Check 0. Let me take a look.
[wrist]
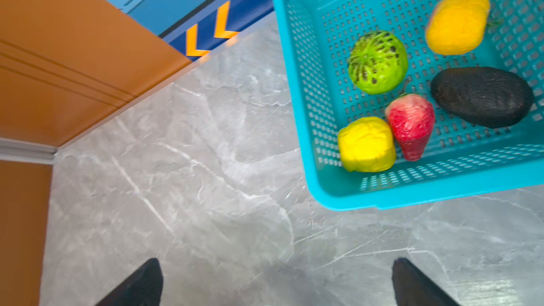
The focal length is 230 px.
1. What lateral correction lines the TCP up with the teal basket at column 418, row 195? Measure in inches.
right: 4.9
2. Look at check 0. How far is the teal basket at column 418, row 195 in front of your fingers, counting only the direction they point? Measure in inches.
3.7
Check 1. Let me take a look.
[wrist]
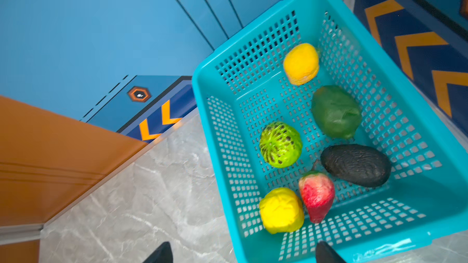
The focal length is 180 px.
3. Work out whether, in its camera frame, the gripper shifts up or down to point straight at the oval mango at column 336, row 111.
up
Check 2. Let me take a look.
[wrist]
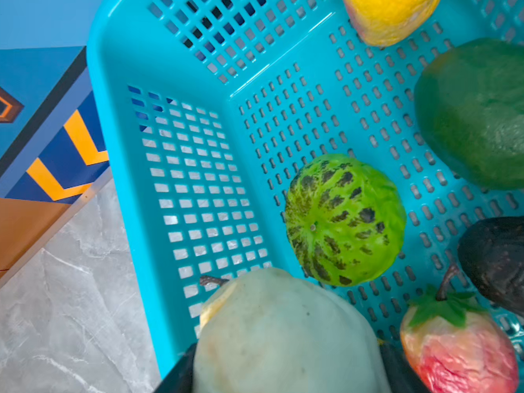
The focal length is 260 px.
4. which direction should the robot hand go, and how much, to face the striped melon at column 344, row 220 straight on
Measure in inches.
right: 1.1 / up: 0.9
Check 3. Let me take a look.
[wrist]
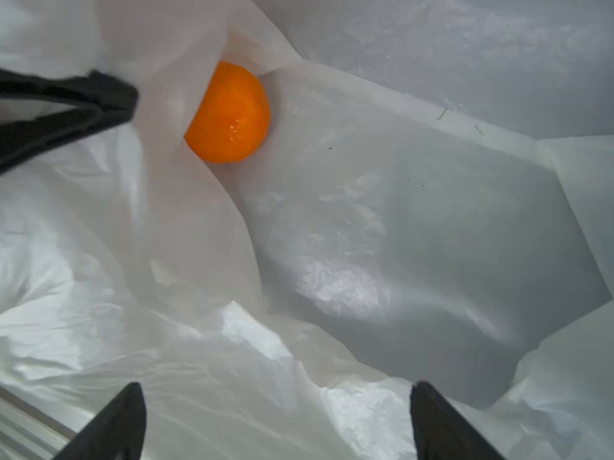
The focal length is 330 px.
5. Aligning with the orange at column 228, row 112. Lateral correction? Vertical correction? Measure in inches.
left: 1.2 / up: 1.9
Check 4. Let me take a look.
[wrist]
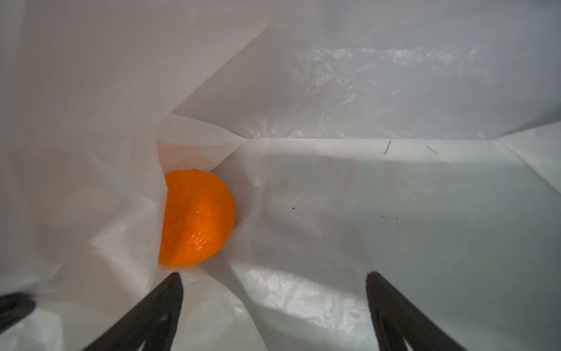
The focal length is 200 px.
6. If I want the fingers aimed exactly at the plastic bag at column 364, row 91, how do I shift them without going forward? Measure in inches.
right: 2.6 / up: 2.8
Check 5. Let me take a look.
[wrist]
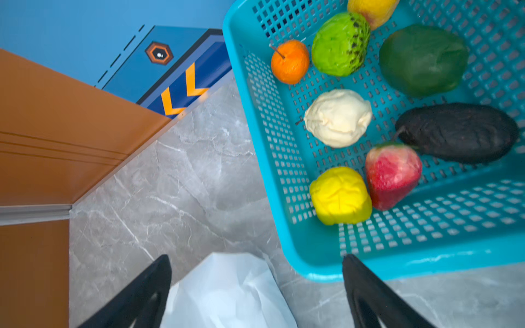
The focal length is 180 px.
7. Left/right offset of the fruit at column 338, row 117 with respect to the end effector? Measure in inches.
right: 3.8
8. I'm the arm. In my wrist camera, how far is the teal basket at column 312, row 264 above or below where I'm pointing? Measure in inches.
down: 2.8
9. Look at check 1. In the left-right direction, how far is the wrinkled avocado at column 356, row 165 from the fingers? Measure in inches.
right: 6.2
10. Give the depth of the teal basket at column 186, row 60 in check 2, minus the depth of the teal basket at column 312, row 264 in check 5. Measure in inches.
1.6
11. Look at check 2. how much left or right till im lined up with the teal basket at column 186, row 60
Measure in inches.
left: 3.3
